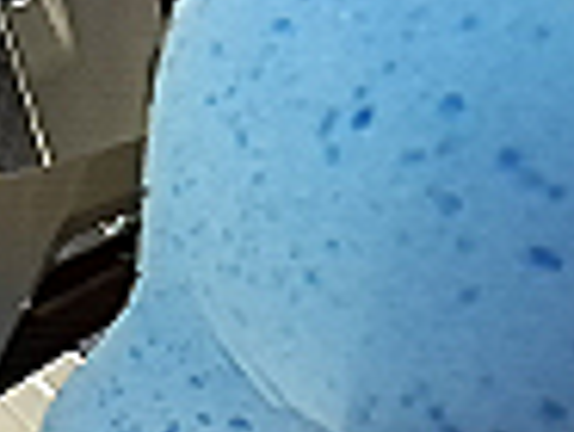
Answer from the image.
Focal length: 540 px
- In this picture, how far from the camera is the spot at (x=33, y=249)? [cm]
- Approx. 18.9 centimetres.
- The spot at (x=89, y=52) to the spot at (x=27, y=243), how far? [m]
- Approx. 0.446 metres.
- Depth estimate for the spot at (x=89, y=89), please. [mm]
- Approx. 592 millimetres.
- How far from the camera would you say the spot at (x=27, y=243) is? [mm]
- Approx. 188 millimetres.
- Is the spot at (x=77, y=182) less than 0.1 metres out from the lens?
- No.
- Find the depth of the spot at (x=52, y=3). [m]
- Approx. 0.581 metres.
